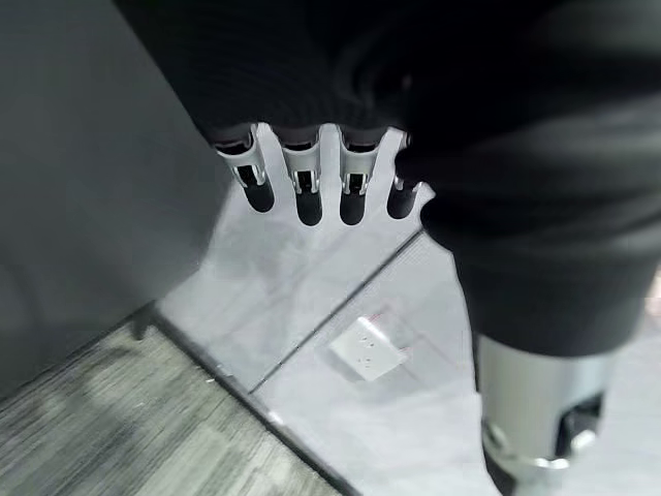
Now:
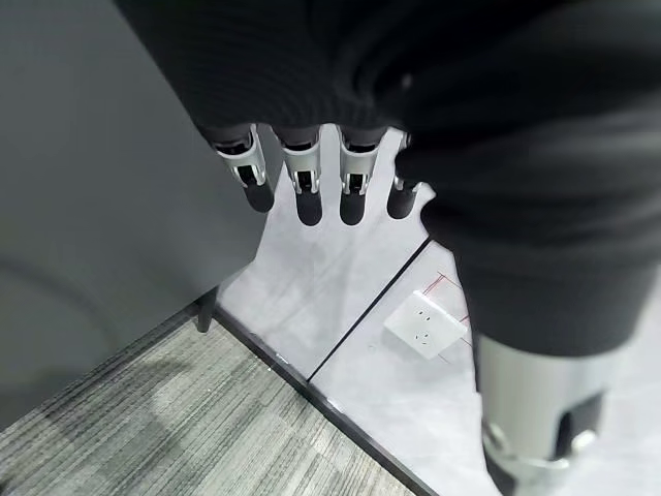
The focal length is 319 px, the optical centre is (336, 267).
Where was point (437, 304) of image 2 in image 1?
[380, 332]
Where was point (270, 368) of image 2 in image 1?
[211, 379]
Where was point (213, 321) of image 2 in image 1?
[150, 329]
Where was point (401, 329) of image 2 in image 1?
[345, 352]
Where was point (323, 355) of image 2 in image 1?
[267, 370]
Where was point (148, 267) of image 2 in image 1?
[72, 294]
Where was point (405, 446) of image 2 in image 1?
[343, 459]
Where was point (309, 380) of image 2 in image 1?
[251, 393]
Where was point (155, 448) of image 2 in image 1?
[74, 472]
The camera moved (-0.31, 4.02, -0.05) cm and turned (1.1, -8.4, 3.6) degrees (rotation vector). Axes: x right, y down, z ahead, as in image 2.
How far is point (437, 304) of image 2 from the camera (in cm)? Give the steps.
Match in image 1: (380, 332)
Lens distortion: small
Corrected for the turn = (380, 332) rotated by (-1.1, 8.4, -3.6) degrees = (434, 336)
Shift in y = 336 − 304 = 32 px
Pixels from centre = 336 − 267 = 69 px
Depth = (focal length × move down − pixels from centre × move ahead) ÷ shift = (319 × 4.02 − 69 × (-0.05)) ÷ 32 = (1282.38 − (-3.45)) ÷ 32 = 1285.83 ÷ 32 = 40.2 cm
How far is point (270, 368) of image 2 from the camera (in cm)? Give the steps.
Match in image 1: (211, 379)
Lens distortion: small
Corrected for the turn = (211, 379) rotated by (-1.1, 8.4, -3.6) degrees = (269, 387)
Shift in y = 387 − 368 = 19 px
Pixels from centre = 387 − 267 = 120 px
Depth = (focal length × move down − pixels from centre × move ahead) ÷ shift = (319 × 4.02 − 120 × (-0.05)) ÷ 19 = (1282.38 − (-6)) ÷ 19 = 1288.38 ÷ 19 = 67.8 cm
